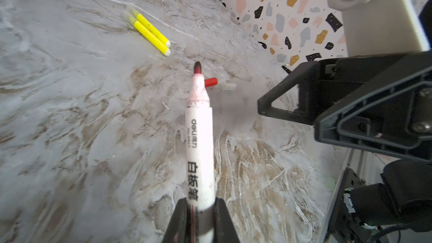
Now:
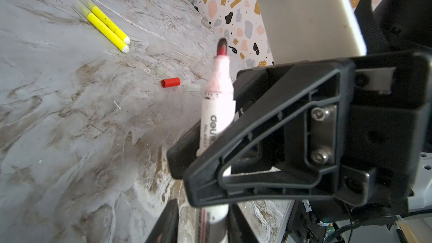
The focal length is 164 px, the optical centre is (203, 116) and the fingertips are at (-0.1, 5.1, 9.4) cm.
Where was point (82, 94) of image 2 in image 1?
[137, 97]
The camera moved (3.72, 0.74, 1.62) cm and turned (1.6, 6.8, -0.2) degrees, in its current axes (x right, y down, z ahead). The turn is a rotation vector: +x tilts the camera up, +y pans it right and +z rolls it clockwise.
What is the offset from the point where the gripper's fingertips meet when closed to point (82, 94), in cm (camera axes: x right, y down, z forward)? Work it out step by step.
Match in image 1: (137, 97)
Lens distortion: small
Corrected for the turn = (137, 97) rotated by (-1.6, -6.8, 0.2) degrees = (113, 100)
Disparity in x = 113 - 82 = 31 px
Pixels from centre = 113 - 203 = -90 px
Depth = (focal length * move right - pixels from centre * move ahead) / disparity = (164 * 3.72 - (-90) * 1.62) / 31 = (610.08 - (-145.8)) / 31 = 755.88 / 31 = 24.4 cm
Right of the camera ~ -18.0 cm
Down from the camera ~ -3.1 cm
From the fingertips = (right, down, depth) - fingertips = (-18.0, -3.1, 24.4) - (-0.1, 5.1, 9.4) = (-17.9, -8.2, 15.0) cm
Would closing now pinch that exact spot? no
